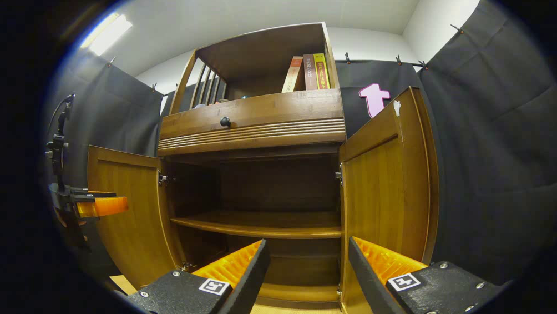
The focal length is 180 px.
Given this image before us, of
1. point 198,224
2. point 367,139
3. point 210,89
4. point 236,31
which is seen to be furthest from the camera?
point 236,31

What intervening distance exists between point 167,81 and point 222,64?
1.693 metres

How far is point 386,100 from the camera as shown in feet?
2.688

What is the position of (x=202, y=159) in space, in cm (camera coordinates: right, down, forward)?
(-22.1, 0.7, 48.3)

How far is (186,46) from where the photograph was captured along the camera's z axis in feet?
6.127

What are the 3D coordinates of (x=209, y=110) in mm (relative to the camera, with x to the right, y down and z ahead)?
(-199, -147, 466)

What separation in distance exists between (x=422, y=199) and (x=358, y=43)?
216.5 centimetres

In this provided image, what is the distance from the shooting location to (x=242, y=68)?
2.732ft

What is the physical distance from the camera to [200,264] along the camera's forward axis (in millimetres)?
574

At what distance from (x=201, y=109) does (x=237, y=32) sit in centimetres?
213.5

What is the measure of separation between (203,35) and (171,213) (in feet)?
8.172

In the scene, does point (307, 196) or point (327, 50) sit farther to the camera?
point (307, 196)

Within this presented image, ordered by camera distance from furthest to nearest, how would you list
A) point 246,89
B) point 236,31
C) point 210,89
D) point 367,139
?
1. point 236,31
2. point 246,89
3. point 210,89
4. point 367,139

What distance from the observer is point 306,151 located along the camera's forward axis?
0.408 meters

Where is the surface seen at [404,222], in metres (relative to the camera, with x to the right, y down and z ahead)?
(0.105, 0.064, 0.113)

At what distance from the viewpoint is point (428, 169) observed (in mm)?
87

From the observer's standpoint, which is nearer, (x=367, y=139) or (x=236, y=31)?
(x=367, y=139)

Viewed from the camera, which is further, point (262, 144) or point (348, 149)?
point (262, 144)

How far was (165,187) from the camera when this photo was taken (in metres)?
0.507

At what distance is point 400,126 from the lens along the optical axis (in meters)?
0.124

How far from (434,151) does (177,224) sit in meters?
0.662

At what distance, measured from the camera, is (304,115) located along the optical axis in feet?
1.308

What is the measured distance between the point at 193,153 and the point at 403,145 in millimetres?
481
